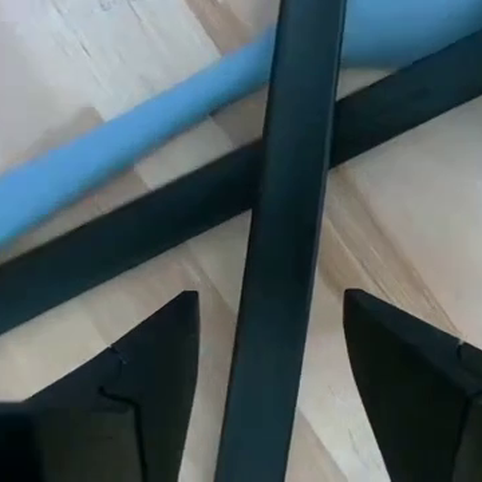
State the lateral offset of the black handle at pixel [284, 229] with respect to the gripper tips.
right 2 mm
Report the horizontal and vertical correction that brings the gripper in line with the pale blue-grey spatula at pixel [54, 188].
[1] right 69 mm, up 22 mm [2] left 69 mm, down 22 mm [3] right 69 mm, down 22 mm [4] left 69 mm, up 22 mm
4
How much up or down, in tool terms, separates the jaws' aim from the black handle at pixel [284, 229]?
up 16 mm
